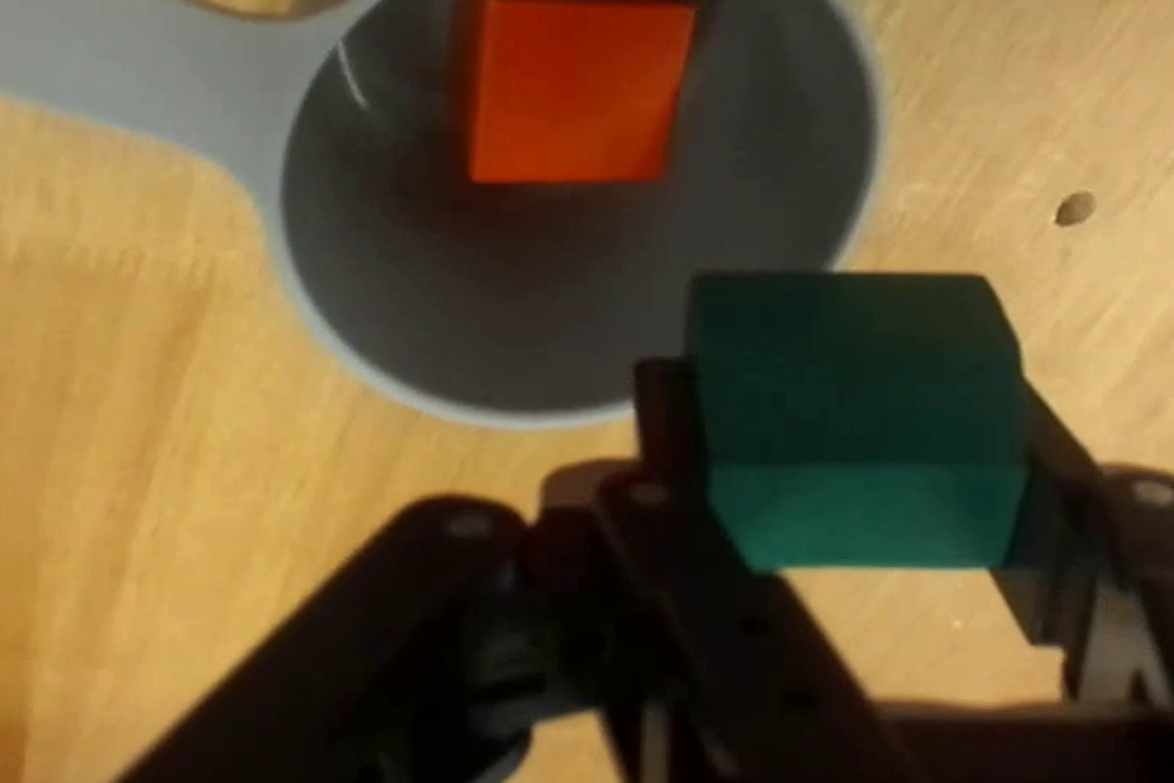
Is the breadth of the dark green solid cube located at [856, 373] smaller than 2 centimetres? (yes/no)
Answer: No
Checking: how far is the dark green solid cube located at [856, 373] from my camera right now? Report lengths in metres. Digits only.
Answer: 0.145
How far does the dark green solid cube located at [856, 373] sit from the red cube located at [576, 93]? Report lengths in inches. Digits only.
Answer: 2.5
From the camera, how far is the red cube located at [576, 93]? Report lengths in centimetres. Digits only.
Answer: 18.1
